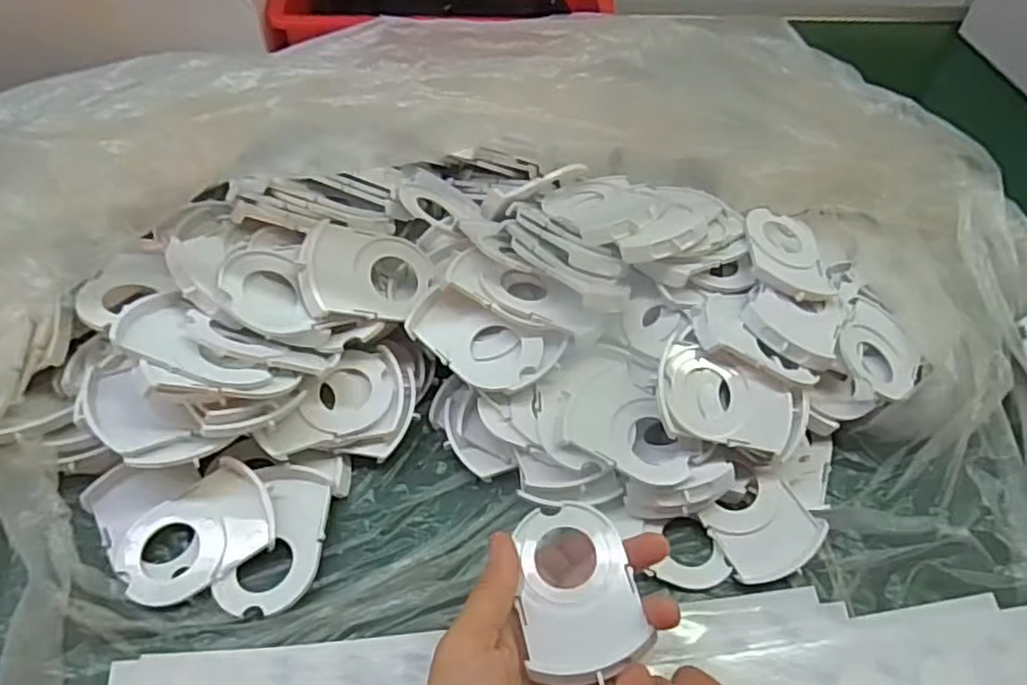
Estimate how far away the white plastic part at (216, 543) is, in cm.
36.0
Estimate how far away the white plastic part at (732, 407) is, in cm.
38.0
